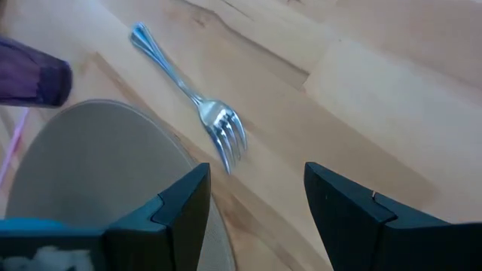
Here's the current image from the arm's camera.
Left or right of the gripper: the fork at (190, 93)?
left
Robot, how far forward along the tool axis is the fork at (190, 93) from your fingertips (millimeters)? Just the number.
110
